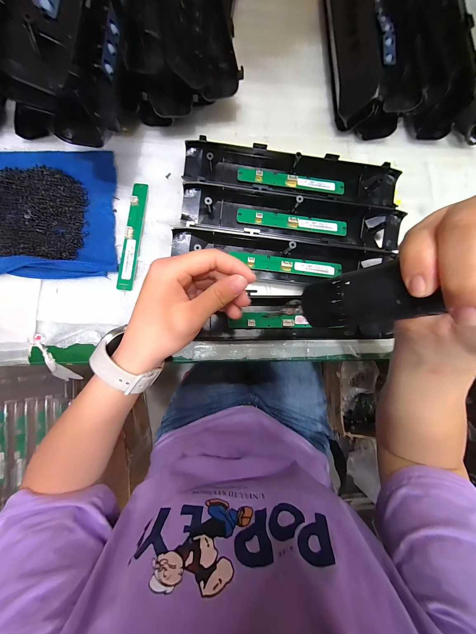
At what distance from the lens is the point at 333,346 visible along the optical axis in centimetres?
29.0

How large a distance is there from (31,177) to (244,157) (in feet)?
0.848

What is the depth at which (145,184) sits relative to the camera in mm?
294

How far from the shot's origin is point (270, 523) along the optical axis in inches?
8.51

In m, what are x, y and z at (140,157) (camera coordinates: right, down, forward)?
(-0.127, -0.207, 0.304)

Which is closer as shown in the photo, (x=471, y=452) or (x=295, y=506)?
(x=295, y=506)

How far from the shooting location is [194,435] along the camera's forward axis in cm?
37.1

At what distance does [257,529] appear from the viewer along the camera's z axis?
0.211 meters

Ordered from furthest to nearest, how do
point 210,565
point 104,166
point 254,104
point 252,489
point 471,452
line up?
point 471,452 > point 254,104 > point 104,166 > point 252,489 > point 210,565

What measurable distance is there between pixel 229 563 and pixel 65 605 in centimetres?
12.1

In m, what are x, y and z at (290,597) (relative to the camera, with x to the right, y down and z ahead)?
(0.036, 0.195, 0.162)

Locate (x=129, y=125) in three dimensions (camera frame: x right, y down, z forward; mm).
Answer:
(-144, -254, 310)

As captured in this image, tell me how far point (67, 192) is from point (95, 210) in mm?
36

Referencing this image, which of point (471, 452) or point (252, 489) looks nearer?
point (252, 489)

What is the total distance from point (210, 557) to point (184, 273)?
0.750 ft

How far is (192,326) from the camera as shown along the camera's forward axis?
0.184m

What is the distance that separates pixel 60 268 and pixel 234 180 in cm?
23.5

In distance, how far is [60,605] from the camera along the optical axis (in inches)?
6.64

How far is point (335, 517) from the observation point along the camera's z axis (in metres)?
0.220

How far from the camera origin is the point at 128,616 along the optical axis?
0.158m

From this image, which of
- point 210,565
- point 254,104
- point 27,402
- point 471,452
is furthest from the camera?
point 27,402

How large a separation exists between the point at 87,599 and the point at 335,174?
1.584 feet

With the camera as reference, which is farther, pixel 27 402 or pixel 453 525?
pixel 27 402
